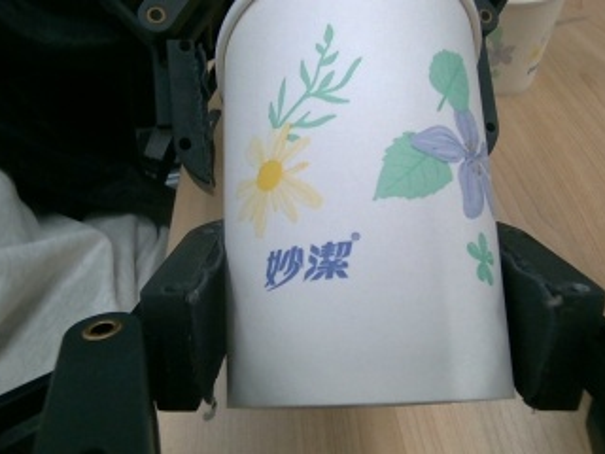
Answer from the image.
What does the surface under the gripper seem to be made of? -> It seems to be made of light brown wood or a wood-look laminate.
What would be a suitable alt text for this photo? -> A white paper cup printed with flowers and Chinese characters is held between the dark jaws of a gripper.
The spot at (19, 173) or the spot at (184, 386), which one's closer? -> the spot at (184, 386)
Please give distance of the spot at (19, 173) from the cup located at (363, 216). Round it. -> 0.31 m
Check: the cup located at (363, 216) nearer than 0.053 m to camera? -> no
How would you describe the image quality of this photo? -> Slightly soft and low-resolution
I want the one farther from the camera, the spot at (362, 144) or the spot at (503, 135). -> the spot at (503, 135)
